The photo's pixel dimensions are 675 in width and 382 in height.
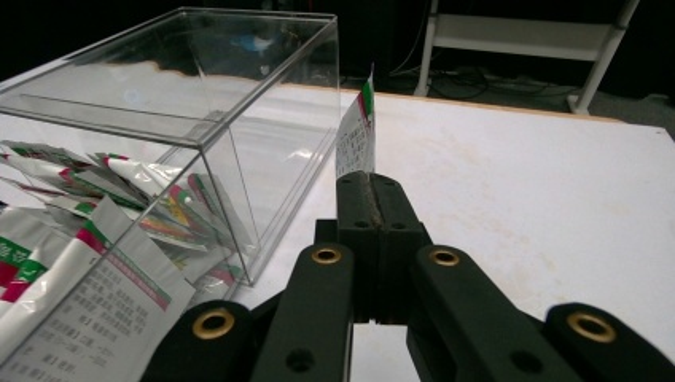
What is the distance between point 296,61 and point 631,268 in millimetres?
255

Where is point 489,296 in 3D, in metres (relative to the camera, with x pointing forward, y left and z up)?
(0.061, -0.027, -0.019)

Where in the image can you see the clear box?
(241, 88)

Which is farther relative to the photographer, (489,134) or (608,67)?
(608,67)

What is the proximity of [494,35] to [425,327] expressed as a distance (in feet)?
5.843

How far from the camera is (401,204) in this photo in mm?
94

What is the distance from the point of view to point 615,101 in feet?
5.510

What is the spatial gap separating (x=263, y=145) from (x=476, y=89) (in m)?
1.848

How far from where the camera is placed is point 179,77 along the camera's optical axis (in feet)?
1.075

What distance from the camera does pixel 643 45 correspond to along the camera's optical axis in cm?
155.1

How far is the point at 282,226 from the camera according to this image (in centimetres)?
25.3

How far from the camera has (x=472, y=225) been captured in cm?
25.6

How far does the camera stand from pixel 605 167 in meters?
0.301

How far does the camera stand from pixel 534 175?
296mm

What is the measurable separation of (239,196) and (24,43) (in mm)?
1392

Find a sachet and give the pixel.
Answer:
(358, 131)

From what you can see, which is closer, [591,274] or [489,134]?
[591,274]

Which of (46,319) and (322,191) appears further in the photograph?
(322,191)

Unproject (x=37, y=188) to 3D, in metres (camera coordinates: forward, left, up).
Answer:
(0.186, 0.162, 0.001)
